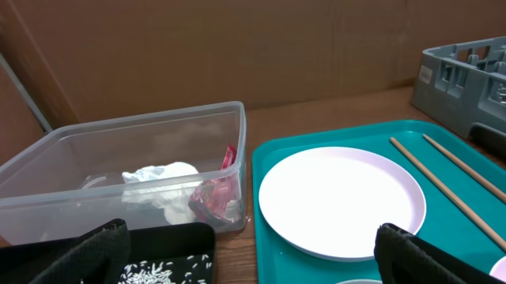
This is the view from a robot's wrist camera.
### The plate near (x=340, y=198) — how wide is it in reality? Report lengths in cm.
18.1

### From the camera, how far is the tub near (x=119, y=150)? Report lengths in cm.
43.3

